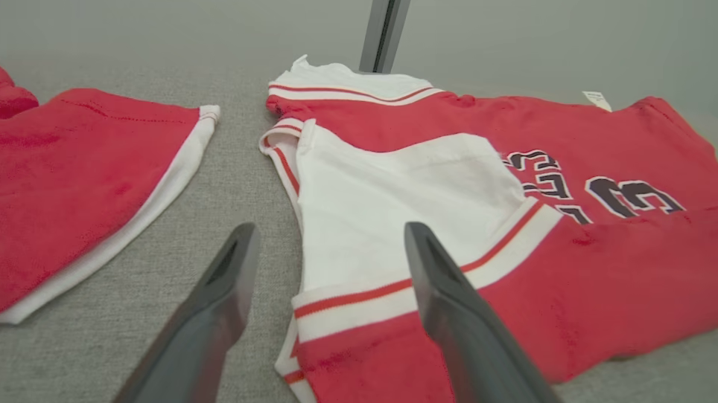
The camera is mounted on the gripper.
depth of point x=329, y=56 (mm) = 673
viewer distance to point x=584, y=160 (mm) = 277
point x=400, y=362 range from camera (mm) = 129
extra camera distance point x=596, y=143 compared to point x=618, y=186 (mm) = 52
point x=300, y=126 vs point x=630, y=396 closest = point x=630, y=396
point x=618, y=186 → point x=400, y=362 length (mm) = 223
